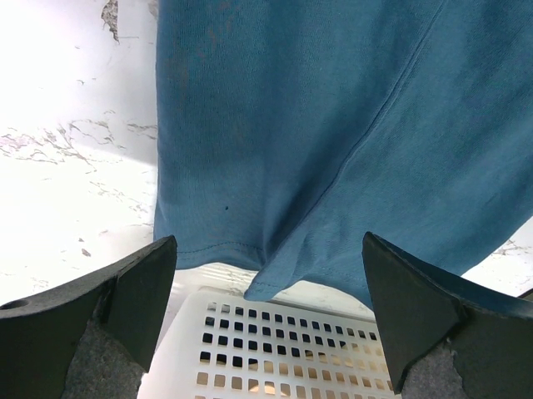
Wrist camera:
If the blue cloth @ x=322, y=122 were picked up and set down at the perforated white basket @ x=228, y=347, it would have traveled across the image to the left.
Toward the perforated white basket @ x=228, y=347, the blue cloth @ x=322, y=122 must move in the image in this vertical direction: down.
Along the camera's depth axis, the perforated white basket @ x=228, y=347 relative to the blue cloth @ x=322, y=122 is farther.
